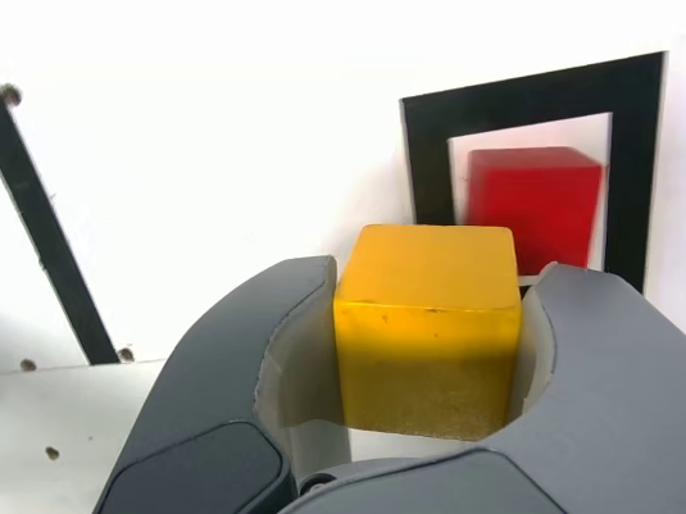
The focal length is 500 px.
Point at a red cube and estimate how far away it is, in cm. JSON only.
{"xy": [536, 191], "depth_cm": 17.2}
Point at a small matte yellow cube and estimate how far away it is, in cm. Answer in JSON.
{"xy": [419, 319], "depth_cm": 10.2}
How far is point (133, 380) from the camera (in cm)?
28.3
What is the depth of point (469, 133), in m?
0.203
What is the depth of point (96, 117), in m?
0.219
